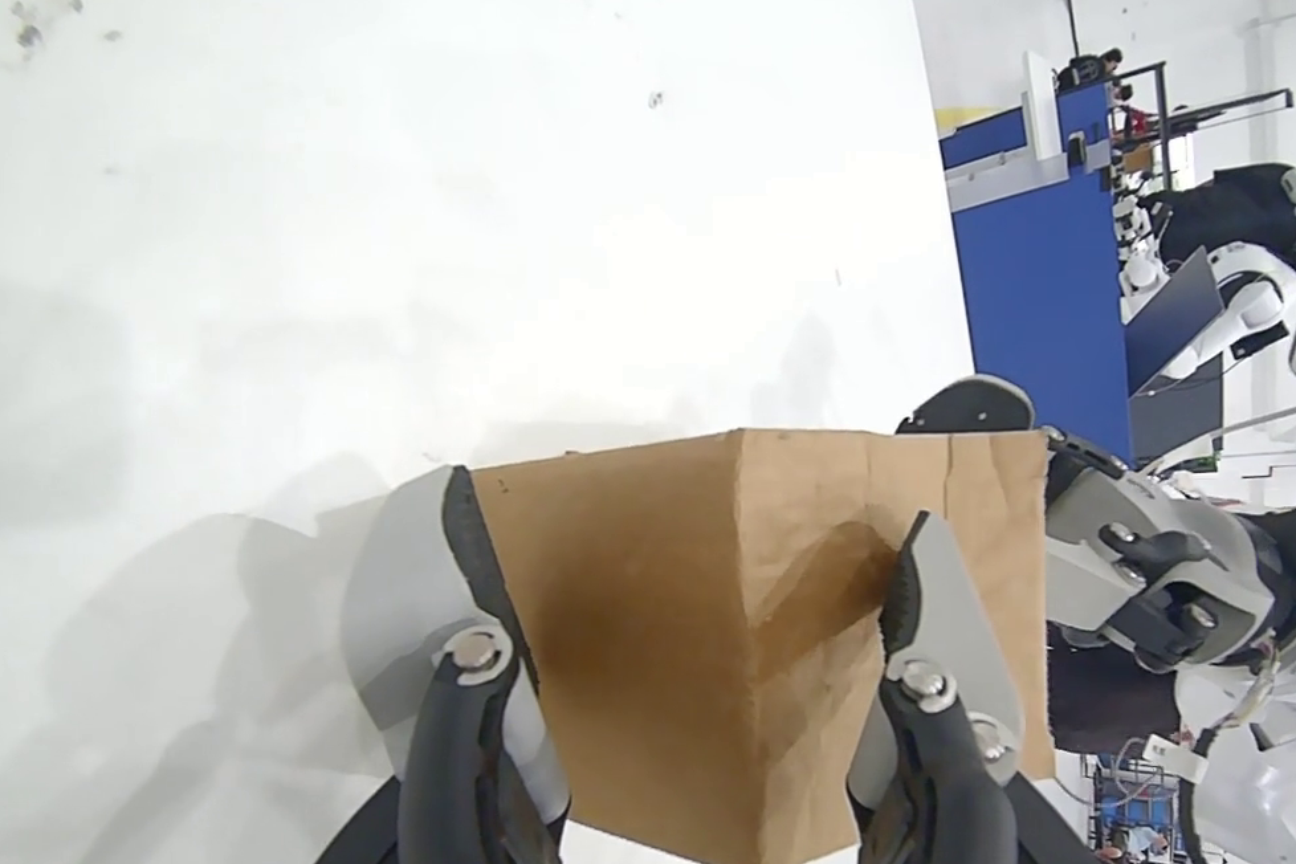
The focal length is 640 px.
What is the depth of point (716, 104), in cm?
25.6
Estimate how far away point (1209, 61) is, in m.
4.830
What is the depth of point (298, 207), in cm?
12.5
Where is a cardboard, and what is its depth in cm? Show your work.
Pixel: (696, 591)
Endpoints: (755, 431), (816, 858)
Span in the image = √((816 − 755)² + (858 − 431)²) = 431 px
True span ≈ 8.4 cm
Depth = focal length × true span / span in the image = 640 × 8.4 / 431 = 12.5 cm
